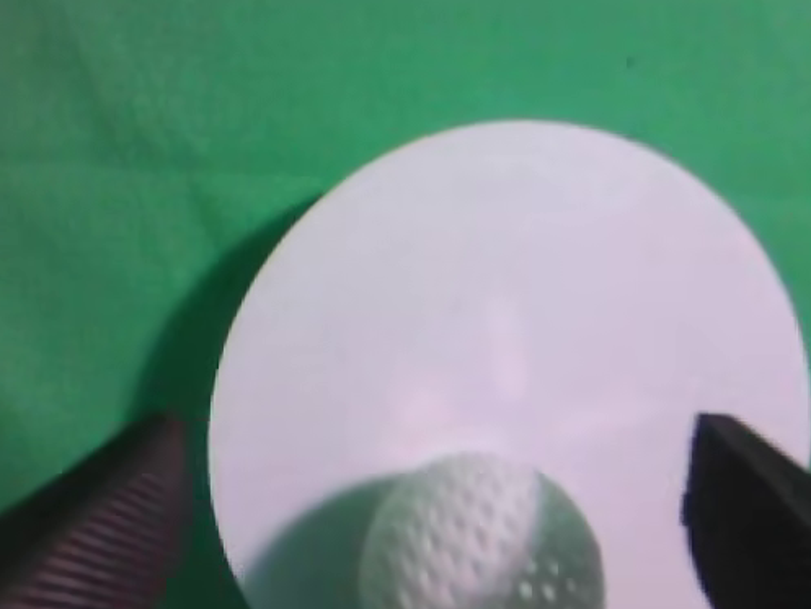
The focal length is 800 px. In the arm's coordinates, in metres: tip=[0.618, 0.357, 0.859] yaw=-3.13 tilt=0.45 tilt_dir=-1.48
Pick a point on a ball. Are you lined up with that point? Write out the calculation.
Ball: at (482, 572)
Spot straight below the gripper: (448, 434)
Offset right in the image ≈ 0.006 m
Offset up in the image ≈ -0.015 m
Image right, in the arm's axes = (cos(yaw), sin(yaw)) = (cos(-3.13), sin(-3.13)) = (-1.000, -0.012)
Image up, in the arm's axes = (-sin(yaw), cos(yaw)) = (0.012, -1.000)
Move = offset right · image right + offset up · image up = 0.006 · (-1.000, -0.012) + (-0.015) · (0.012, -1.000) = (-0.006, 0.015) m
Goal = tip + move = (0.618, 0.357) + (-0.006, 0.015) = (0.612, 0.372) m
Distance to move = √((-0.006)² + 0.015²) = 0.016 m
Lined up (within 0.02 m)? 0.016 < 0.02, so yes
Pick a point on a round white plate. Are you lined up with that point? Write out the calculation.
Round white plate: at (526, 309)
Spot straight below the gripper: (448, 434)
Offset right in the image ≈ 0.016 m
Offset up in the image ≈ 0.026 m
Image right, in the arm's axes = (cos(yaw), sin(yaw)) = (cos(-3.13), sin(-3.13)) = (-1.000, -0.012)
Image up, in the arm's axes = (-sin(yaw), cos(yaw)) = (0.012, -1.000)
Move = offset right · image right + offset up · image up = 0.016 · (-1.000, -0.012) + 0.026 · (0.012, -1.000) = (-0.016, -0.026) m
Goal = tip + move = (0.618, 0.357) + (-0.016, -0.026) = (0.602, 0.331) m
Distance to move = √((-0.016)² + (-0.026)²) = 0.031 m
Lined up (within 0.02 m)? 0.031 ≥ 0.02, so no
